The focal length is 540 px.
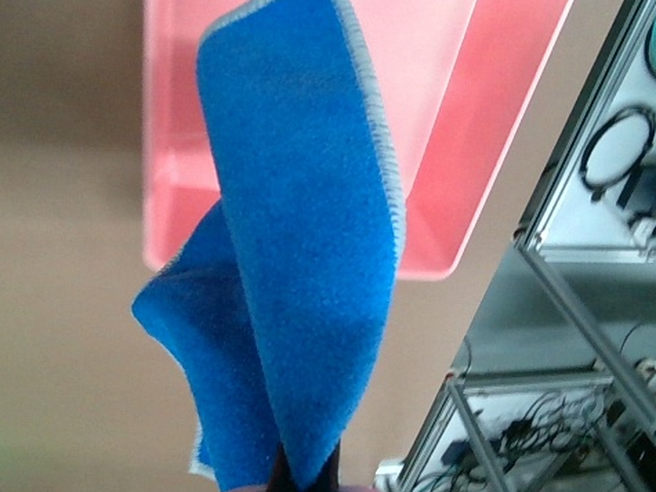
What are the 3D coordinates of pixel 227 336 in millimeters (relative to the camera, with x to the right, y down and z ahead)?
(-36, 32, 191)

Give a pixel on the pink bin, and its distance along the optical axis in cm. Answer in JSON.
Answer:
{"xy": [481, 111], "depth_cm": 40.2}

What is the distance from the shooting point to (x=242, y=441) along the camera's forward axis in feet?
0.554

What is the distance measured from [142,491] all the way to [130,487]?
0.022 m

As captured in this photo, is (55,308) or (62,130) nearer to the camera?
(62,130)

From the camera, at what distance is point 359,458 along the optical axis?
0.790m

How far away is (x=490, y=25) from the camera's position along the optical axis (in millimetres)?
391

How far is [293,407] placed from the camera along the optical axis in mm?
137

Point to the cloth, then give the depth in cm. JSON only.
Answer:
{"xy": [301, 277], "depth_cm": 14.4}

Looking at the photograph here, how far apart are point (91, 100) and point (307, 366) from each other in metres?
0.339

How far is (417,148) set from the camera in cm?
47.6

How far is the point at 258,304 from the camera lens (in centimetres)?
14.6

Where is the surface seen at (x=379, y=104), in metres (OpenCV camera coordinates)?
(0.016, -0.045, 0.170)

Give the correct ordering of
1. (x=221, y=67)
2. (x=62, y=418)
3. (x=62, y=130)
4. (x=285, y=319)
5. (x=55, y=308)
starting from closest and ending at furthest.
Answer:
1. (x=285, y=319)
2. (x=221, y=67)
3. (x=62, y=130)
4. (x=55, y=308)
5. (x=62, y=418)

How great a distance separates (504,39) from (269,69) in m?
0.274

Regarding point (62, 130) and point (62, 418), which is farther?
point (62, 418)

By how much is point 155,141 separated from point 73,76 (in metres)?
0.098

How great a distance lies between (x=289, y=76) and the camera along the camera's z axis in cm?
15.9

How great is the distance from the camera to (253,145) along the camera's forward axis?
0.509 feet
